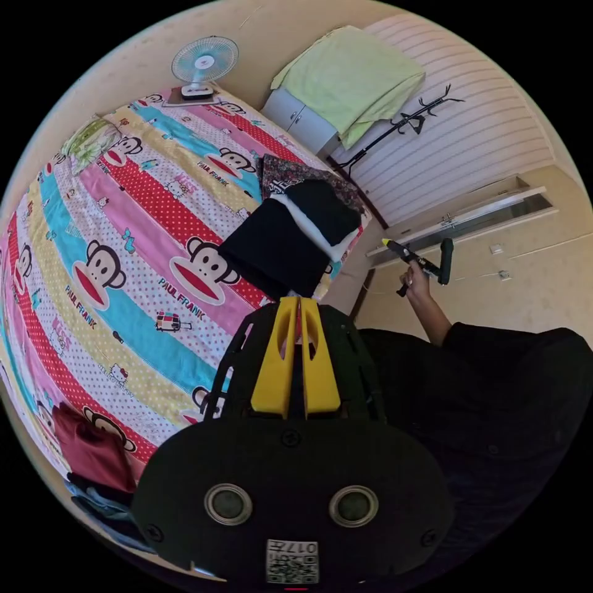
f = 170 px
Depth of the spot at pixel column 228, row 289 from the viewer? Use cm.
49
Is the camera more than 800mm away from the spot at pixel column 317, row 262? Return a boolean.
false
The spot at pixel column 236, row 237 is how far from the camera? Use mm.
482
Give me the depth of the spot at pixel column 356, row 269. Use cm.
184
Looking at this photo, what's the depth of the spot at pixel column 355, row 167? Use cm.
174
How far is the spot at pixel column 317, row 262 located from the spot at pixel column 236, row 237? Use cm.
27
